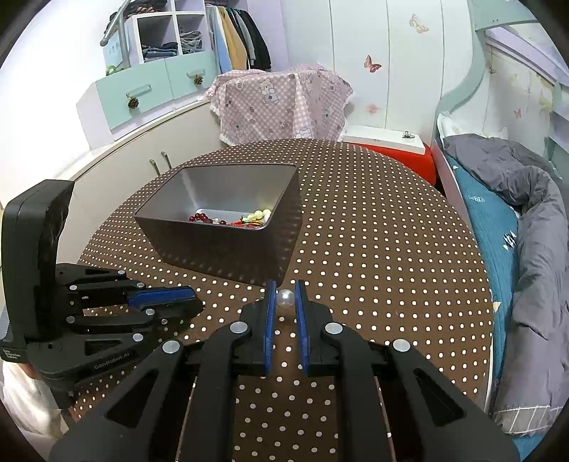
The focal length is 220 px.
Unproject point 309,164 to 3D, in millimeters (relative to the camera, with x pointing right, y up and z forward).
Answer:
(42, 109, 340)

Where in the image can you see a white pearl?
(285, 299)

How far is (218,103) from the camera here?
0.950 meters

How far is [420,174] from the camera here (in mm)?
1166

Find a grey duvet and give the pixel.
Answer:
(526,220)

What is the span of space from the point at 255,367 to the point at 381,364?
0.044 metres

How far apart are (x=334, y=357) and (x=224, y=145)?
1.234 meters

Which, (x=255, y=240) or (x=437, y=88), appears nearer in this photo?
(x=255, y=240)

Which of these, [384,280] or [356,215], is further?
[356,215]

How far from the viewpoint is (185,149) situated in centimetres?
89.0

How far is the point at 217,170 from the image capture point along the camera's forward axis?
0.226 meters

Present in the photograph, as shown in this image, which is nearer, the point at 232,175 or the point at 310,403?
the point at 310,403

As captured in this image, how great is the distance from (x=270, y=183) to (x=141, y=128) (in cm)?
81.2

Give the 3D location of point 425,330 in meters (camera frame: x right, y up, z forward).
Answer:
(0.110, -0.077, 0.133)

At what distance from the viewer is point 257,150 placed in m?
0.406

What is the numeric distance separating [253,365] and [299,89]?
3.260 ft

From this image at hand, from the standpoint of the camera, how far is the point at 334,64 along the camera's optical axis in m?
1.188

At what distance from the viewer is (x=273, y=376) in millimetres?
127

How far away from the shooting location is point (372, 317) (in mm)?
150
